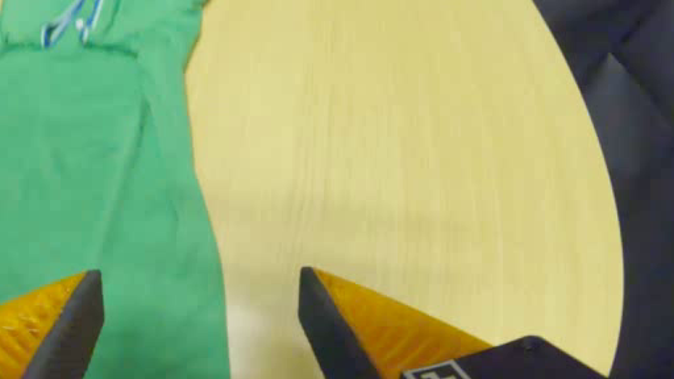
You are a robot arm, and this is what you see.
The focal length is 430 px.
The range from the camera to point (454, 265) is 295 mm.
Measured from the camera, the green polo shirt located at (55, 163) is 261 mm away.
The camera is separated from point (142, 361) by 223 mm.
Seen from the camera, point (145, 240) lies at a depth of 256 mm.
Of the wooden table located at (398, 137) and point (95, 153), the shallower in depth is point (95, 153).
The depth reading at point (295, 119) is 330 mm.
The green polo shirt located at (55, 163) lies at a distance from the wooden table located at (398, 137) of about 267 mm.
